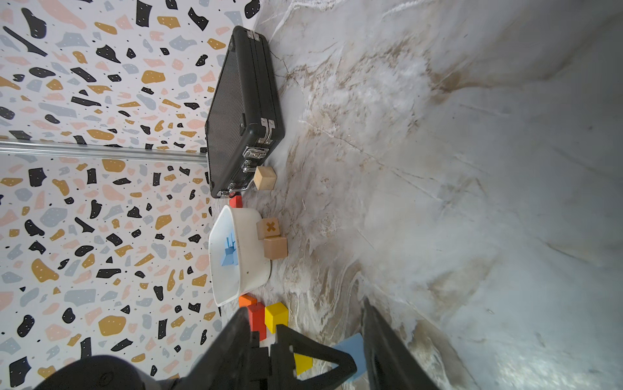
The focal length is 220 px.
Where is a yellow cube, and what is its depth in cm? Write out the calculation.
Pixel: (275, 312)
Opposite edges: (264, 321), (288, 313)
Apparent size = sqrt((288 - 264)^2 + (321 - 313)^2) = 25 px
True size: about 4.1 cm
Depth = focal length * true size / apparent size = 220 * 4.1 / 25 = 36.1 cm
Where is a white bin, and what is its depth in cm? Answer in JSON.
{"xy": [225, 279], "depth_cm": 56.4}
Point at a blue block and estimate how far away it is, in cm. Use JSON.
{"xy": [351, 345], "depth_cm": 22.4}
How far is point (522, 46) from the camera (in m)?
0.130
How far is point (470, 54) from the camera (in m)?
0.151
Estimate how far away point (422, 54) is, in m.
0.178
